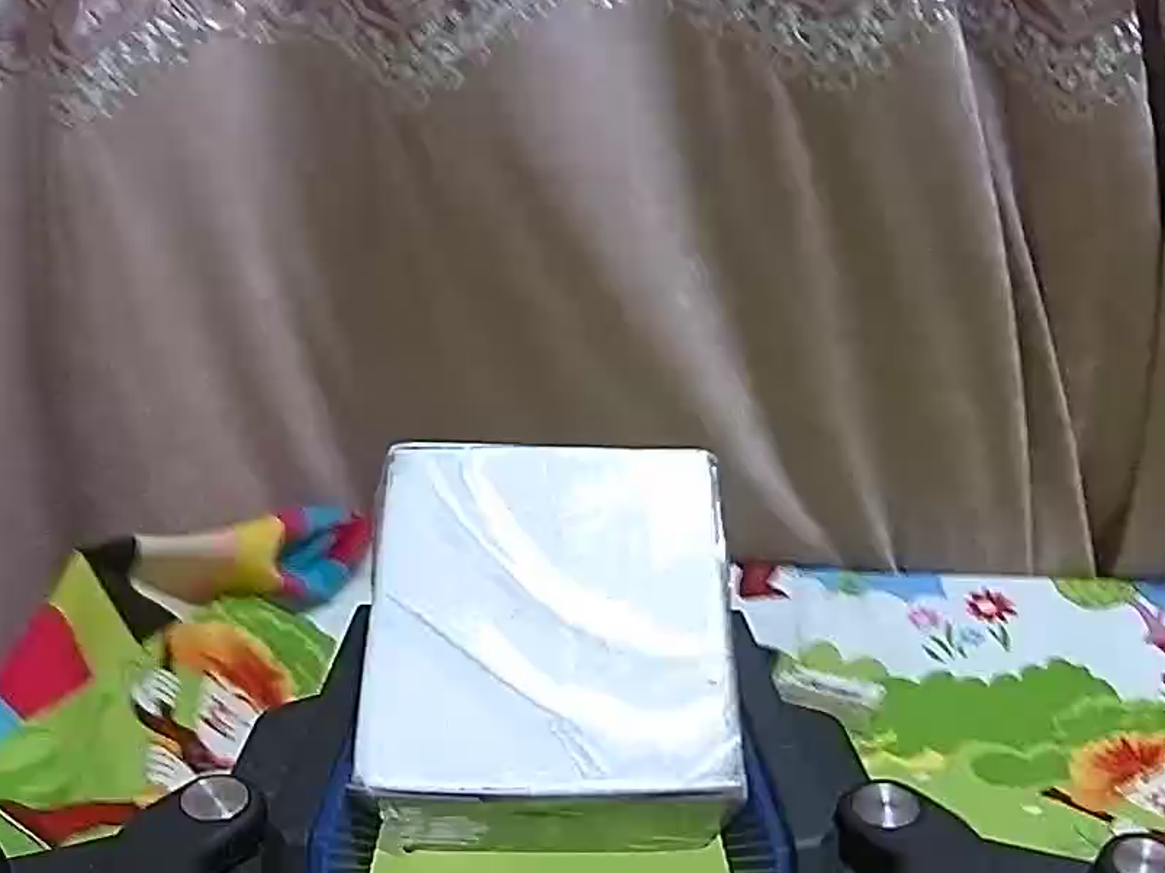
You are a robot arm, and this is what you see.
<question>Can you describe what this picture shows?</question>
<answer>A black and blue gripper holds a shiny white box above a colourful cartoon-patterned surface, with a beige-brown curtain trimmed in lace behind it.</answer>
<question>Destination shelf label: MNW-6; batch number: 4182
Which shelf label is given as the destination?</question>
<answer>MNW-6</answer>
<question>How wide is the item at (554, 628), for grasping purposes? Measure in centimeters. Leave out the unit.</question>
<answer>3.9</answer>
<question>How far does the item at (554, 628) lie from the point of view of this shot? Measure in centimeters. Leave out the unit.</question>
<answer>9.4</answer>
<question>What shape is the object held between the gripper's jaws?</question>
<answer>It is a box shape with a roughly square face.</answer>
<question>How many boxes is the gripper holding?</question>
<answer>Just one</answer>
